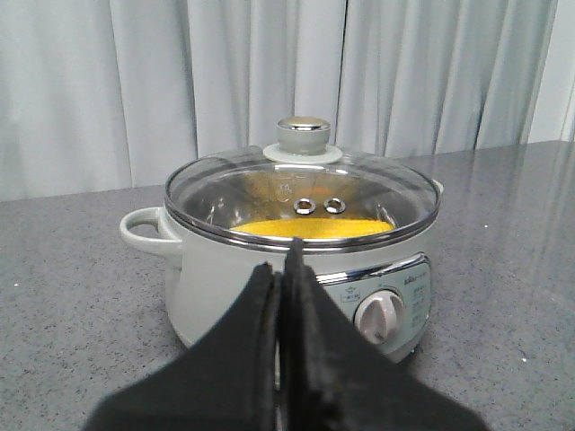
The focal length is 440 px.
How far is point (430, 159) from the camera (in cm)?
98.7
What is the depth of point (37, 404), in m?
0.34
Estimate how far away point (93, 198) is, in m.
0.73
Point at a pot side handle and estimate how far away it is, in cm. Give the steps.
Pixel: (168, 246)
Edge pixels: (121, 234), (170, 231)
Size in pixels = sqrt((170 - 121)^2 + (234 - 231)^2) = 49 px
Physical size: about 3.6 cm
Distance from the camera = focal length * physical size / size in pixels = 440 * 3.6 / 49 = 32.3 cm
